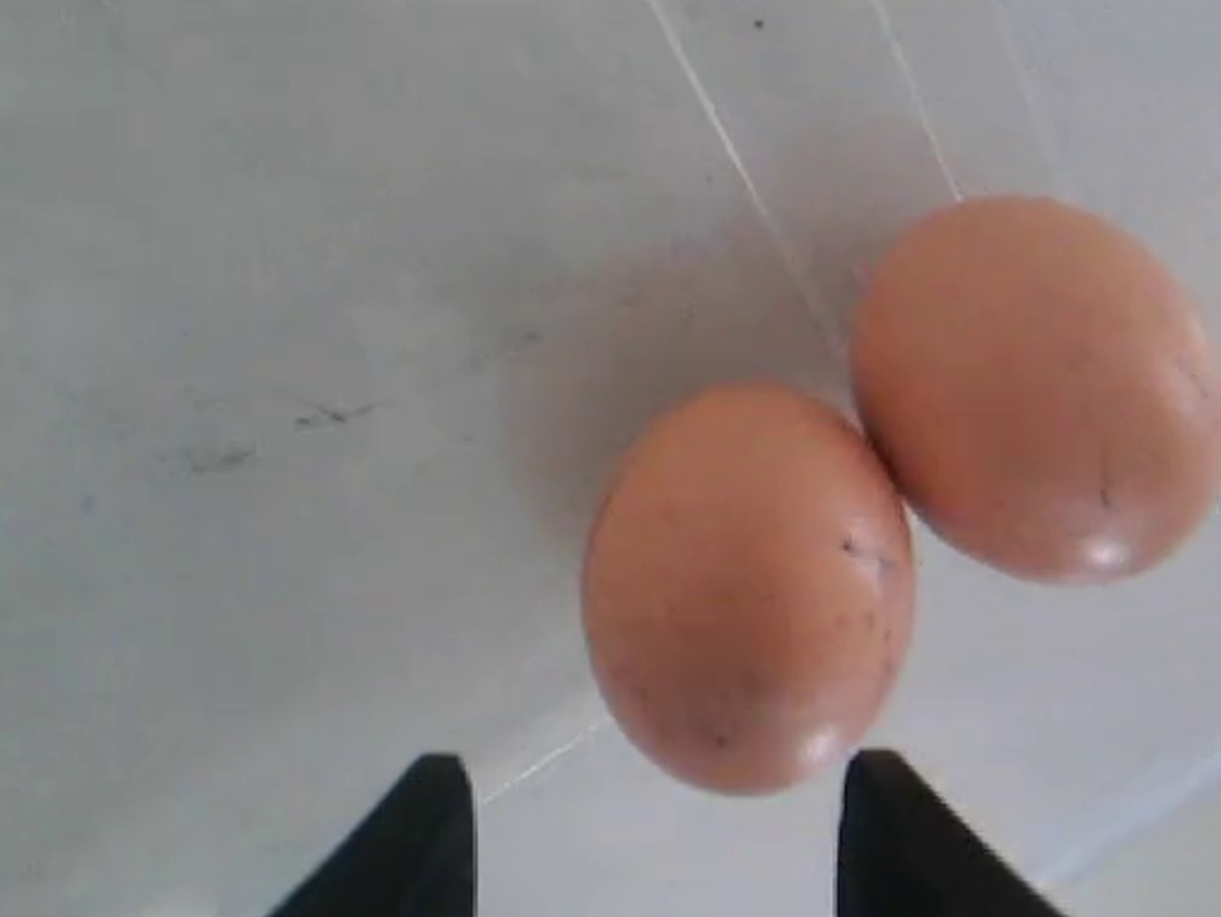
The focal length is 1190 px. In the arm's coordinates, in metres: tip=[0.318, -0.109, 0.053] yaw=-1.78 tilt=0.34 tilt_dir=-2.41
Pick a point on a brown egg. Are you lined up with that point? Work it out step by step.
Brown egg: pixel (1043, 404)
Spot straight below the gripper: (587, 628)
Error right in the image ≈ 0.051 m
Error up in the image ≈ 0.031 m
Image right, in the arm's axes = (cos(yaw), sin(yaw)) = (cos(-1.78), sin(-1.78)) = (-0.208, -0.978)
Image up, in the arm's axes = (-sin(yaw), cos(yaw)) = (0.978, -0.208)
Move = error right × image right + error up × image up = 0.051 × (-0.208, -0.978) + 0.031 × (0.978, -0.208) = (0.020, -0.056) m
Goal = tip + move = (0.318, -0.109) + (0.020, -0.056) = (0.338, -0.165) m
Distance to move = √(0.020² + (-0.056)²) = 0.059 m
Lined up (within 0.02 m)? 0.059 ≥ 0.02, so no
